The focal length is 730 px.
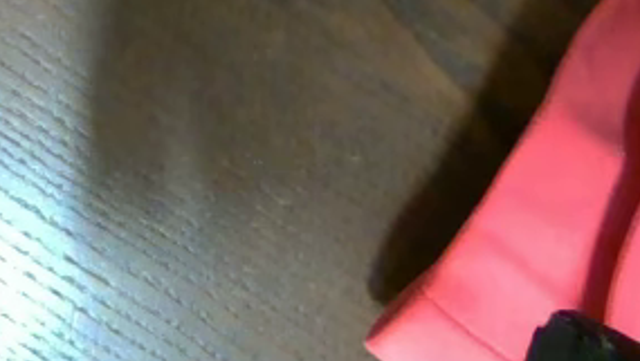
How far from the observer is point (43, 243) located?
0.558ft

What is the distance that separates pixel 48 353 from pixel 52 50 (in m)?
0.07

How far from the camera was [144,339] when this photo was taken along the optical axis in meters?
0.18

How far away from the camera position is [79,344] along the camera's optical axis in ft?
0.58

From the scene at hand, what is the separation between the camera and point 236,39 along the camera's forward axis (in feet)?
0.56

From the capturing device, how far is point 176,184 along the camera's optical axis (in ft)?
0.57

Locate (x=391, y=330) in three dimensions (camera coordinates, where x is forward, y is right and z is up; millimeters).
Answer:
(169, 15, -32)

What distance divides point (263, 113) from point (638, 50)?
0.265 ft

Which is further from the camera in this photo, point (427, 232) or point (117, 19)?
point (427, 232)

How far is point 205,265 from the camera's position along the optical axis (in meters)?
0.18

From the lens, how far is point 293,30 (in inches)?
6.81

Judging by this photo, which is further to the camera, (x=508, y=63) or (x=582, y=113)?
(x=508, y=63)

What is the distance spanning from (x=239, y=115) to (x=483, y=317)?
2.73 inches

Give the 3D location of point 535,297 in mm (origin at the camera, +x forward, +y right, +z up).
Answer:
(167, 44, -24)

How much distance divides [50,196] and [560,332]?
0.12m

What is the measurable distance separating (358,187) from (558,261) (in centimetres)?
4.6

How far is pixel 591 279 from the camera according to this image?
0.17 metres

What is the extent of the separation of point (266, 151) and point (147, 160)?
29 millimetres

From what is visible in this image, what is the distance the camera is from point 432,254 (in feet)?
0.62

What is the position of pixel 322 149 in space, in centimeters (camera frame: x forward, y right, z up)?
(18.0, 0.0, 0.8)
